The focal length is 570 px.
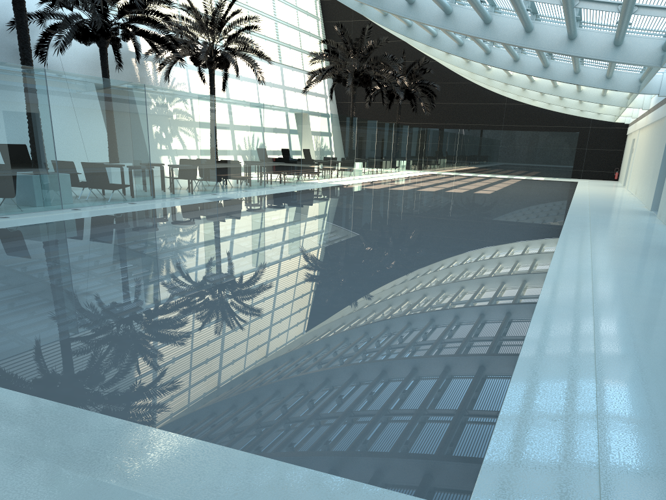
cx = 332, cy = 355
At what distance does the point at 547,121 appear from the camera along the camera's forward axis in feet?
115

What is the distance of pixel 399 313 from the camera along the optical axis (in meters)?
5.58

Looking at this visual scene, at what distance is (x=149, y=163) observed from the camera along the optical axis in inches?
551

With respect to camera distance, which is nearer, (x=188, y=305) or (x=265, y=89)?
(x=188, y=305)

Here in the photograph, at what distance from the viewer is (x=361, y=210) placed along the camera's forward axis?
14191mm

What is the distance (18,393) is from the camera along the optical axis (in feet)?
11.7

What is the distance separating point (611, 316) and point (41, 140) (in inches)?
425

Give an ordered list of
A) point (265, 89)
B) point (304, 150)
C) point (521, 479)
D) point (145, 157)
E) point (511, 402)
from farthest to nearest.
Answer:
point (265, 89) > point (304, 150) > point (145, 157) > point (511, 402) > point (521, 479)

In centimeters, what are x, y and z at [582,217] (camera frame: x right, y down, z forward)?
(630, -348, 1432)

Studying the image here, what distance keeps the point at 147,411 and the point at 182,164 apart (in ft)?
43.5

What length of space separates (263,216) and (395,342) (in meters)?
8.40

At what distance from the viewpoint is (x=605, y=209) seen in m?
16.5

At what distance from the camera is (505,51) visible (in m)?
18.4

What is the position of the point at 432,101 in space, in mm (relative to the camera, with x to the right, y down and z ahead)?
(6544, -16657, 37166)

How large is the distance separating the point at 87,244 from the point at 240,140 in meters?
10.3

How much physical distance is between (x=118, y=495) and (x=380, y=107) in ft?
132

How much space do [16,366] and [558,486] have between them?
11.7 feet

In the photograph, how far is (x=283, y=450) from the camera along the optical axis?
3020mm

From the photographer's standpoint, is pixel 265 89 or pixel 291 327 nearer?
pixel 291 327

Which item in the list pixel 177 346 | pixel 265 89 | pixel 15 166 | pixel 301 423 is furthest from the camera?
pixel 265 89

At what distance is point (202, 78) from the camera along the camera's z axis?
2420 cm

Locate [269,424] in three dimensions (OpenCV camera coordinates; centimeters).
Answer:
(-37, 40, 329)

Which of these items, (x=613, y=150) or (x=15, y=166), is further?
(x=613, y=150)
